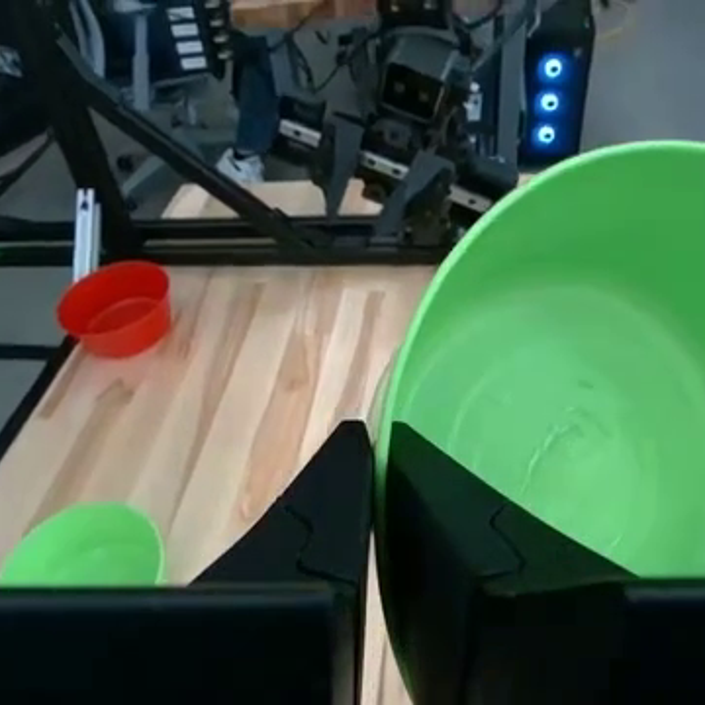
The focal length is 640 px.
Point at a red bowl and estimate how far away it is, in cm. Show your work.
Location: (116, 304)
Endpoints: (57, 309), (169, 309)
Size in pixels = 169 - 57 = 112 px
Physical size ≈ 12.0 cm
Depth = focal length · physical size / size in pixels = 640 · 12.0 / 112 = 68.6 cm
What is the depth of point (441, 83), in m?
0.42
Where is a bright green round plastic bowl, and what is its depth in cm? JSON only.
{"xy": [94, 547], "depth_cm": 48.4}
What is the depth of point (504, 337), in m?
0.15
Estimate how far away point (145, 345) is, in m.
0.65
